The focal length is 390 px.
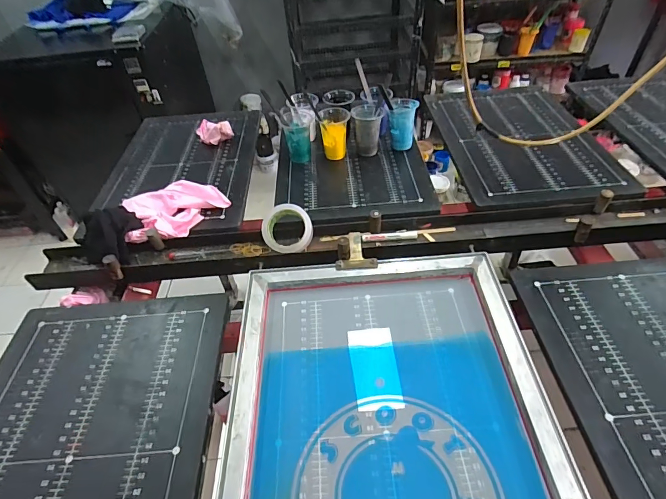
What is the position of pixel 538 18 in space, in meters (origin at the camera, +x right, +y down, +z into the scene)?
(1.192, -1.347, 2.271)

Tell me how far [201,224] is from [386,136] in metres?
0.612

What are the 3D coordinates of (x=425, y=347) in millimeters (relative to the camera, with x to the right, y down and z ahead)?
(161, 170, 676)

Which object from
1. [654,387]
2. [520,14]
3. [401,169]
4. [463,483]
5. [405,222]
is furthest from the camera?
[520,14]

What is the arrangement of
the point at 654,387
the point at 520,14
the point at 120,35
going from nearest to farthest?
the point at 654,387 → the point at 120,35 → the point at 520,14

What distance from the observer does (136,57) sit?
165.8 cm

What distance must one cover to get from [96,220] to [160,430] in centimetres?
48.2

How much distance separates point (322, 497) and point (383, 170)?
0.783 m

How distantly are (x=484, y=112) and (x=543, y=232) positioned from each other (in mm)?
576

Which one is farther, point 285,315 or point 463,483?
point 285,315

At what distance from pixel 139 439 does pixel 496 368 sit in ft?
1.858

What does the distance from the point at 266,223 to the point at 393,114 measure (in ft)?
1.626

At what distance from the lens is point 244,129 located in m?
1.282

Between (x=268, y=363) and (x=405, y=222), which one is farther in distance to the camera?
(x=405, y=222)

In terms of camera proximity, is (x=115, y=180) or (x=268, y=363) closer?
(x=268, y=363)

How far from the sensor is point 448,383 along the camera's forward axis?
63.4 centimetres

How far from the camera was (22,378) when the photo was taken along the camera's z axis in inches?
27.22

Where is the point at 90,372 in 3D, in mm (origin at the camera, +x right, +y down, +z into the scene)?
(-426, 216, 686)

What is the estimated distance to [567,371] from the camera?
630 mm

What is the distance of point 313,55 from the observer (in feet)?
8.182

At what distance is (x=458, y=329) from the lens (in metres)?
0.694

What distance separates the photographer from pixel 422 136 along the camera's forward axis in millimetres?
2675

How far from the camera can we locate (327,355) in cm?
67.2
